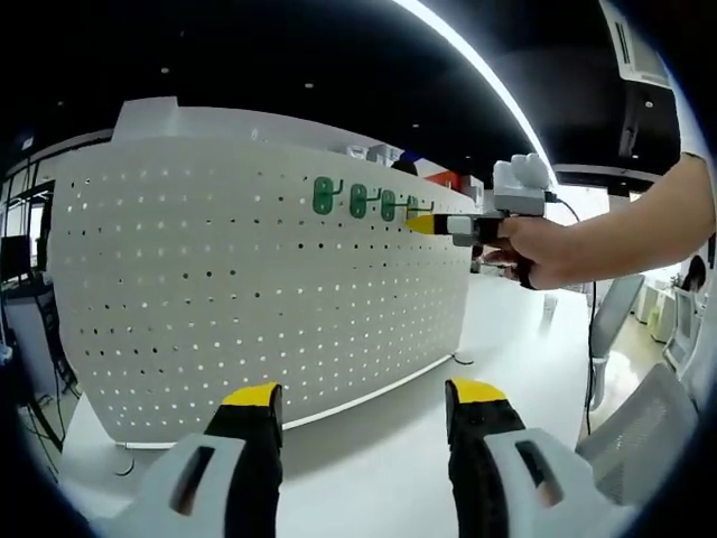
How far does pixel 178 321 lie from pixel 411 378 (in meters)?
0.411

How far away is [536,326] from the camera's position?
68.3 centimetres

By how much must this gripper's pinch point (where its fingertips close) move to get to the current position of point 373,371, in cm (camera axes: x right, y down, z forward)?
(2.2, 10.9, 24.2)

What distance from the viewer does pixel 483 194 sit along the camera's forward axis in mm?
4535

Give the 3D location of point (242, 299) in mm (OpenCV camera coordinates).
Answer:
(-126, 27, 228)

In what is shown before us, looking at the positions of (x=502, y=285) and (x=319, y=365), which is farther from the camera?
(x=502, y=285)

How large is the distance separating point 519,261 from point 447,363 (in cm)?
31.7

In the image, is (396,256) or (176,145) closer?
(176,145)

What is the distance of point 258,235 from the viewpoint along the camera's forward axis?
0.229 meters

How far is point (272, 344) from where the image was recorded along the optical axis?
0.841ft

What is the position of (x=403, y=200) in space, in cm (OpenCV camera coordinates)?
(6.4, -11.2, 34.3)

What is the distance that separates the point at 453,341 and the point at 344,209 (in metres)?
0.409

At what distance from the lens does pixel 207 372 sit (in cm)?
21.0

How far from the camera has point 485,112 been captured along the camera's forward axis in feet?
7.835

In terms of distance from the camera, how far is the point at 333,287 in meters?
0.295

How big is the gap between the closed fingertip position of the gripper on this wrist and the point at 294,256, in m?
0.167

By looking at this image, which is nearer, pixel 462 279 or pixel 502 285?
pixel 462 279

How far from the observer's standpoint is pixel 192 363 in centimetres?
19.8

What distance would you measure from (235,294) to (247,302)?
15 millimetres

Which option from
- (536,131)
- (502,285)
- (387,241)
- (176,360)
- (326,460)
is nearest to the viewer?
(176,360)

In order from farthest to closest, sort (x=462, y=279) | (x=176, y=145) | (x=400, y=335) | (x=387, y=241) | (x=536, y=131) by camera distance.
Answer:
1. (x=536, y=131)
2. (x=462, y=279)
3. (x=400, y=335)
4. (x=387, y=241)
5. (x=176, y=145)

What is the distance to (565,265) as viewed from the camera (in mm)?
186

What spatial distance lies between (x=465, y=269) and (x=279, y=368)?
0.421 m

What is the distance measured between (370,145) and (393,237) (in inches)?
132.52

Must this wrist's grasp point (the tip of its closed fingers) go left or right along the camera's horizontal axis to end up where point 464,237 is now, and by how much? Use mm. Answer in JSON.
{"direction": "right", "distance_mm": 133}

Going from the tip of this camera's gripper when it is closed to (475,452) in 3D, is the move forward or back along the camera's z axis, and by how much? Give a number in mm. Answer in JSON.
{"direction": "back", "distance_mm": 72}

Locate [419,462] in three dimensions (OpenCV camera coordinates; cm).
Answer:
(7.5, 24.3, 22.8)
